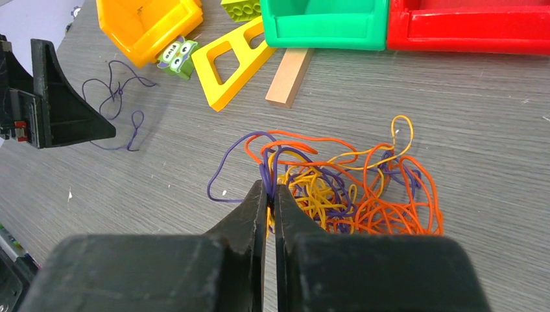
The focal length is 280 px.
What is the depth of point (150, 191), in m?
0.337
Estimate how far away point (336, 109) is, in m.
0.263
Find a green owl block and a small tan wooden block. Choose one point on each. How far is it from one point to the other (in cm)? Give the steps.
Green owl block: at (176, 64), depth: about 36.5 cm
Small tan wooden block: at (294, 63), depth: about 28.6 cm
Offset across the image: about 15.1 cm
Depth offset = 36.5 - 28.6 = 7.9 cm
Total distance = sqrt(offset across the image^2 + depth offset^2) = sqrt(15.1^2 + 7.9^2) = 17.0 cm
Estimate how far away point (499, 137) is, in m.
0.199
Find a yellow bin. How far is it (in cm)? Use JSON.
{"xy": [142, 24], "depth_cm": 47.0}
